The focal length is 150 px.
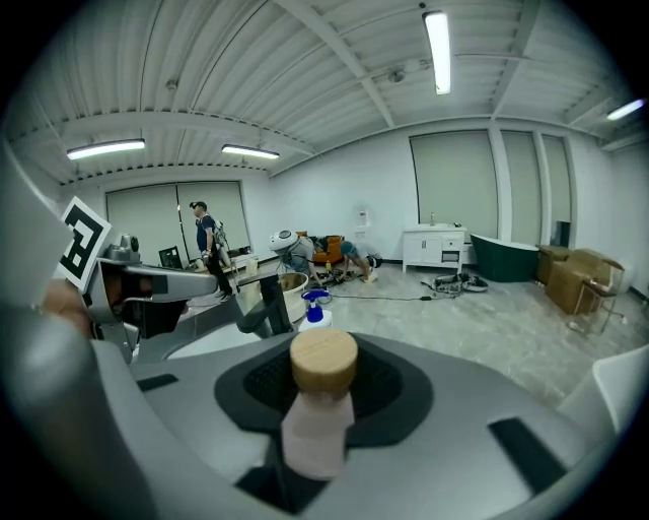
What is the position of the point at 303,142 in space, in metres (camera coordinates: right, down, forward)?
(-0.451, -2.407, 2.729)

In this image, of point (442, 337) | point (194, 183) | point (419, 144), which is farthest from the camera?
point (194, 183)

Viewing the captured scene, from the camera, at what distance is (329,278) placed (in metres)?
2.372

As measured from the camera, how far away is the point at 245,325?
0.260m

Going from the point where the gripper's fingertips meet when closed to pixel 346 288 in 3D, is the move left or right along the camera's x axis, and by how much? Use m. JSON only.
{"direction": "right", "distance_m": 0.311}

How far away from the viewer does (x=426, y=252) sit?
6.909ft

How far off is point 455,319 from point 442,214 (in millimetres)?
1886

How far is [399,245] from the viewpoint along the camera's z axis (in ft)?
8.951

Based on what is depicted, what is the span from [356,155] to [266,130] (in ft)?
5.790

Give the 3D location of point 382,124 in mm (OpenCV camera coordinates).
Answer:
(1022, -2379, 2108)

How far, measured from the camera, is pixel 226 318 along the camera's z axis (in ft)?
1.596

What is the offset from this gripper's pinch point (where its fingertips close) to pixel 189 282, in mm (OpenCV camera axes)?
(-142, -26, 27)

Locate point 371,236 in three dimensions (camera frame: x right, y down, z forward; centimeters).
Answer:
(93.5, -44.4, 299.1)

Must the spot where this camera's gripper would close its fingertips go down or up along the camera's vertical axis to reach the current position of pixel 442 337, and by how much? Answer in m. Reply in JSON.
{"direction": "down", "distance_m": 0.612}

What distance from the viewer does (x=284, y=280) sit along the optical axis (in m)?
1.787

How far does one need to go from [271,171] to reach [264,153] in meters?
1.812

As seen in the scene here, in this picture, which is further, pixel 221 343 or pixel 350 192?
pixel 350 192

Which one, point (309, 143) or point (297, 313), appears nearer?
point (297, 313)

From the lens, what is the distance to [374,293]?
6.416 ft

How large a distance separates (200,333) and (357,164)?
132.03 inches

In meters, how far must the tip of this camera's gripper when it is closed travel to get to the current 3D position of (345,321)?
1.528

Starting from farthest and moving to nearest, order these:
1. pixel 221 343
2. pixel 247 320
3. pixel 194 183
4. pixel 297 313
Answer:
pixel 194 183, pixel 297 313, pixel 221 343, pixel 247 320

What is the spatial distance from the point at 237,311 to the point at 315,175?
139.56 inches

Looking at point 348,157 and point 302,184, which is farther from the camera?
point 302,184

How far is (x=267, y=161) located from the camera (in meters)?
3.485

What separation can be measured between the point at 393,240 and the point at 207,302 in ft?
11.275

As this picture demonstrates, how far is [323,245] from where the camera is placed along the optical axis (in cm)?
224.8
